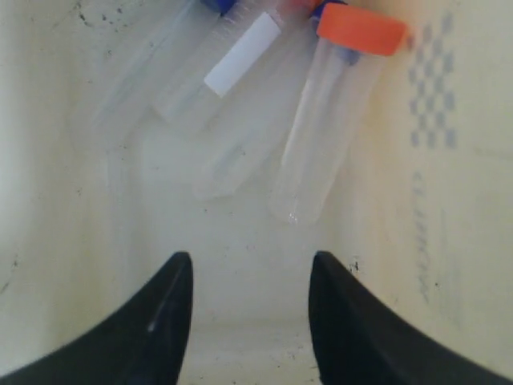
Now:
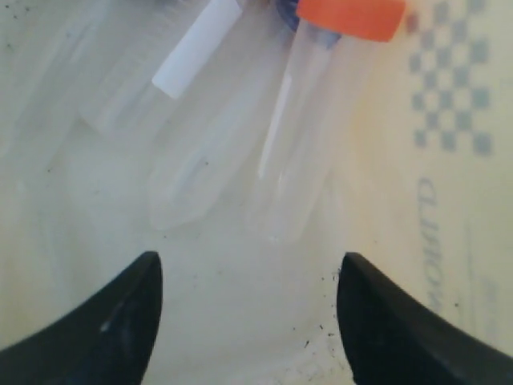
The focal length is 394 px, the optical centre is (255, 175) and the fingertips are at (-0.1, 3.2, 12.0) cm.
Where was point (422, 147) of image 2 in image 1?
[416, 146]
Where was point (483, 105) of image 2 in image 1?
[451, 107]
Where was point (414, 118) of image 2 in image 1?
[411, 121]
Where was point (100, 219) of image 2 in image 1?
[158, 190]
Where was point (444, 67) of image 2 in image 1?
[429, 77]
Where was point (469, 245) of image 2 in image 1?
[444, 228]
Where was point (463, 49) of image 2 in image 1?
[440, 62]
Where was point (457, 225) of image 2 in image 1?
[437, 211]
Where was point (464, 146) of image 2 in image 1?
[440, 141]
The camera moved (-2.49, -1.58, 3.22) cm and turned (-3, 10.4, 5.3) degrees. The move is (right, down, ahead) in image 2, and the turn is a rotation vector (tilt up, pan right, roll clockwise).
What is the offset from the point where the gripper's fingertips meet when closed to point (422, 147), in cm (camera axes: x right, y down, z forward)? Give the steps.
In image 1: (416, 146)
Lens distortion: small
With the camera's turn undone = (416, 146) rotated by (3, -10.4, -5.3) degrees = (334, 116)
Disparity in x = 334 - 422 = -88 px
Pixels from centre = 334 - 255 = 79 px
Depth = (focal length * move right - pixels from centre * move ahead) / disparity = (394 * (-2.49) - 79 * 3.22) / (-88) = (-981.06 - 254.38) / (-88) = -1235.44 / (-88) = 14.0 cm
Right of the camera = (x - centre x) * depth / focal length = (422 - 255) * 14.0 / 394 = 5.9 cm
Down from the camera = (y - centre y) * depth / focal length = (147 - 175) * 14.0 / 394 = -1.0 cm
From the fingertips = (right, down, depth) - fingertips = (5.9, -1.0, 14.0) - (-0.1, 3.2, 12.0) = (6.0, -4.2, 2.0) cm
Would closing now pinch that exact spot? no
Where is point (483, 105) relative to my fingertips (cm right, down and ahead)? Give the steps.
In image 1: (451, 107)
Lens distortion: small
With the camera's turn undone = (451, 107) rotated by (3, -10.4, -5.3) degrees = (363, 77)
Disparity in x = 363 - 483 = -120 px
Pixels from centre = 363 - 255 = 108 px
Depth = (focal length * move right - pixels from centre * move ahead) / disparity = (394 * (-2.49) - 108 * 3.22) / (-120) = (-981.06 - 347.76) / (-120) = -1328.82 / (-120) = 11.1 cm
Right of the camera = (x - centre x) * depth / focal length = (483 - 255) * 11.1 / 394 = 6.4 cm
Down from the camera = (y - centre y) * depth / focal length = (105 - 175) * 11.1 / 394 = -2.0 cm
From the fingertips = (right, down, depth) - fingertips = (6.4, -2.0, 11.1) - (-0.1, 3.2, 12.0) = (6.5, -5.2, -0.9) cm
Would closing now pinch that exact spot? no
